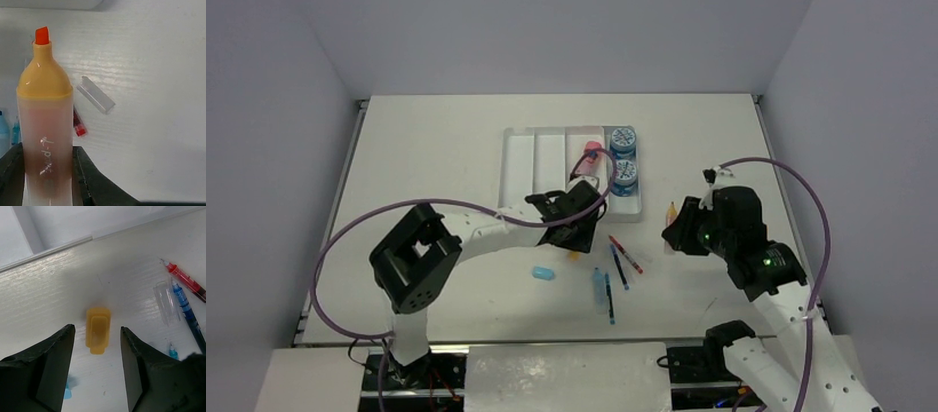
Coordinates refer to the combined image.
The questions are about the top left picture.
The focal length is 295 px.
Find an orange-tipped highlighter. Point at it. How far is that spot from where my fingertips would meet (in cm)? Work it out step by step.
Where the fingertips would meet: pixel (48, 151), depth: about 14.9 cm
Orange-tipped highlighter: pixel (44, 124), depth: about 12.4 cm
Forward = object depth - fingertip depth = 12.4 - 14.9 = -2.5 cm
Right of the fingertips: about -0.1 cm
Down from the fingertips: about -1.5 cm
Distance = sqrt(forward^2 + right^2 + down^2) = sqrt((-2.5)^2 + (-0.1)^2 + (-1.5)^2) = 2.9 cm
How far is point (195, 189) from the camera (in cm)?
27.1
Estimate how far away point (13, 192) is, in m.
0.106
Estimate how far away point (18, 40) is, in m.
0.335
